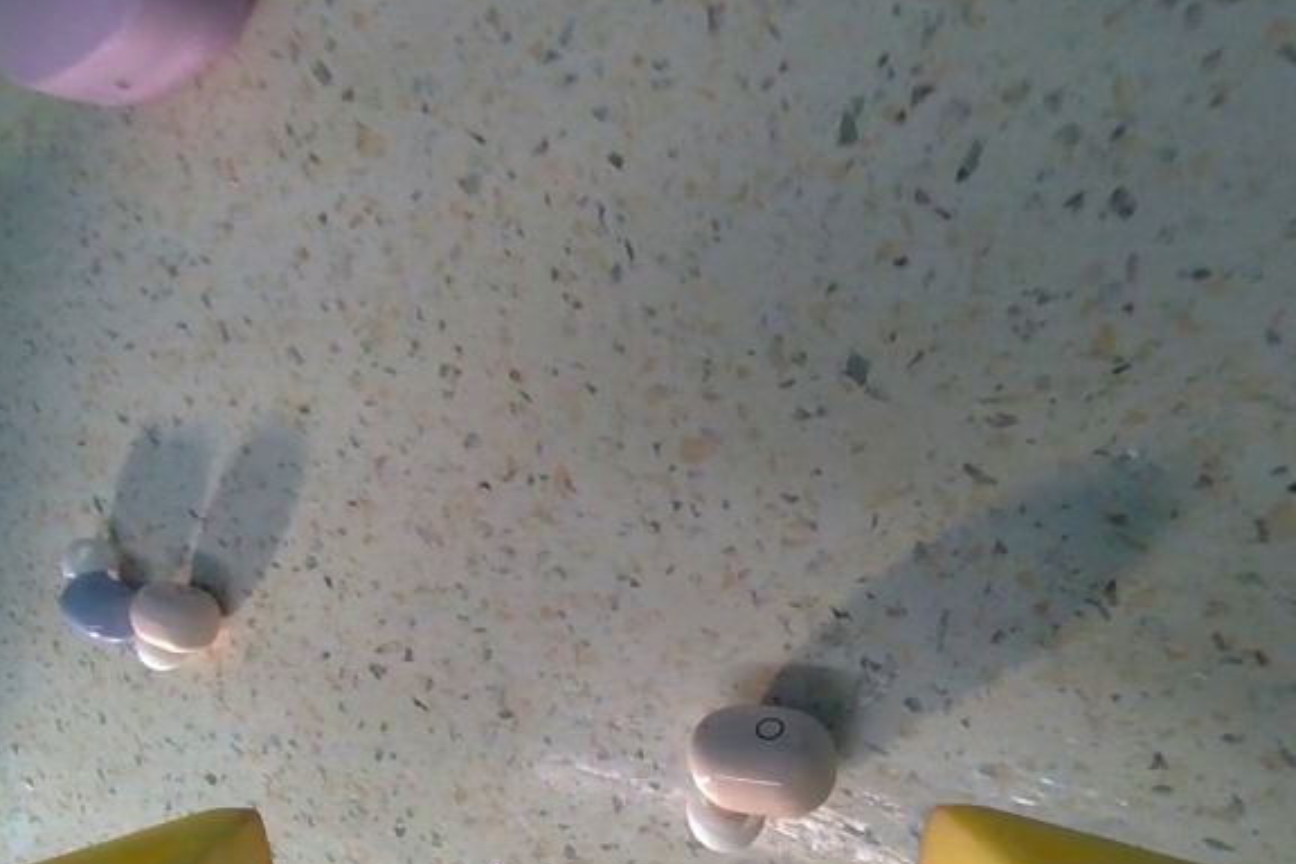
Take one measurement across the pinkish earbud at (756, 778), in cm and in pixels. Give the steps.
True span ≈ 2.0 cm
Opposite edges: (694, 778), (835, 778)
Span in pixels = 835 - 694 = 141 px
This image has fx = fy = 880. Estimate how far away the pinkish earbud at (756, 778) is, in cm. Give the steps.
Distance from the camera = focal length * true span / span in pixels = 880 * 2.0 / 141 = 12.5 cm
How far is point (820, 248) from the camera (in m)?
0.119
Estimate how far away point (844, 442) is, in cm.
12.2
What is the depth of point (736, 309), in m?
0.127
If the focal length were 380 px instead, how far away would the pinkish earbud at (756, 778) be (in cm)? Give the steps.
Distance from the camera = focal length * true span / span in pixels = 380 * 2.0 / 141 = 5.4 cm
